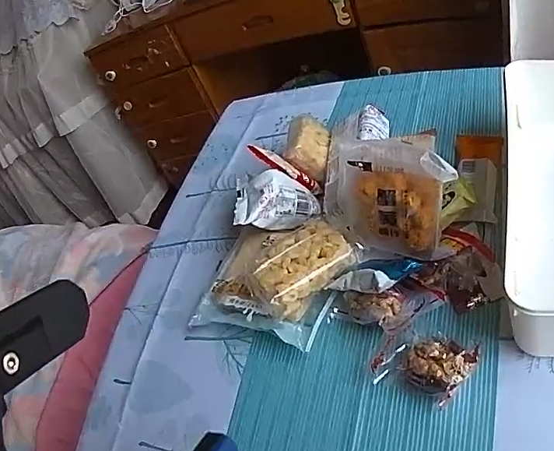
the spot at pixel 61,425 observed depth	2.4 feet
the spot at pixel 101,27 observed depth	4.9 feet
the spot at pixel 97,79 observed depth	5.0 feet
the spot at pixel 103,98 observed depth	5.1 feet
